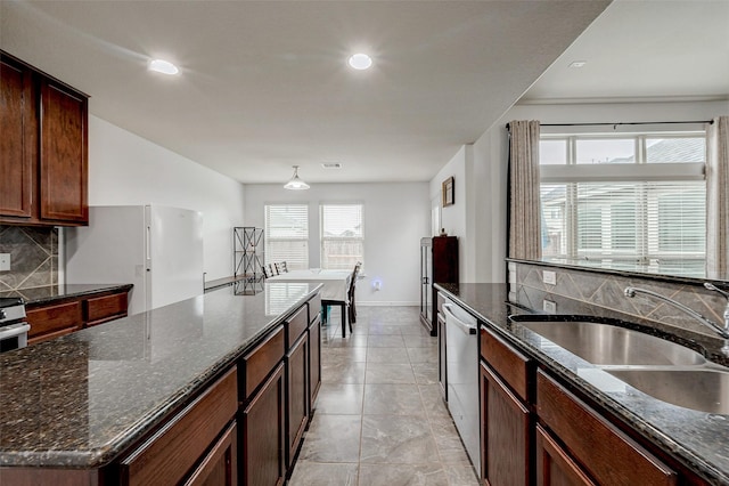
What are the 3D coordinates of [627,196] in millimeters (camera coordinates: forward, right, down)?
(4270, 3436, -604)

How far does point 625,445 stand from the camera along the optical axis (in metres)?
0.71

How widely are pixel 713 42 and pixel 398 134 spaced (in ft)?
9.80

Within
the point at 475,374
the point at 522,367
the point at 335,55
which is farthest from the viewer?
the point at 335,55

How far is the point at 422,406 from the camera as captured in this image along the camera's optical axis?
8.63ft

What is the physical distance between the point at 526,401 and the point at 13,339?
2.73m

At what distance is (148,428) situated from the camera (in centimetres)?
65

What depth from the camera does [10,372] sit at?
906 mm

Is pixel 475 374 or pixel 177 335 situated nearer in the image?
pixel 177 335

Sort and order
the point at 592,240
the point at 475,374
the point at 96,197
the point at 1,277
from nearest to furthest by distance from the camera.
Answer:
the point at 475,374
the point at 1,277
the point at 96,197
the point at 592,240

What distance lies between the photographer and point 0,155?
2205 millimetres

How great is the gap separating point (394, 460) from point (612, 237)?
13.2 feet

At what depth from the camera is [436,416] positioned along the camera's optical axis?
2469 mm

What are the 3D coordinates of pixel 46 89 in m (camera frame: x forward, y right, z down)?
(2.46, -2.40, -1.15)

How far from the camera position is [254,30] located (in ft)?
6.12

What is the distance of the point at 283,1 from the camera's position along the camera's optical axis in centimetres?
165

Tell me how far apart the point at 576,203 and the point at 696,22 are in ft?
6.67

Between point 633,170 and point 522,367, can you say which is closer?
point 522,367

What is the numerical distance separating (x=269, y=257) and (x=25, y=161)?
15.2 ft

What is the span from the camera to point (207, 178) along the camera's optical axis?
5.32 m

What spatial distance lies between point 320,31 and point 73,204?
2.55 m

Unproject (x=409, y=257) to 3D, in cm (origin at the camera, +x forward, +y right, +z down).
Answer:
(677, 93, 30)

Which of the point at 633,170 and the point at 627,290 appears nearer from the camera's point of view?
the point at 627,290
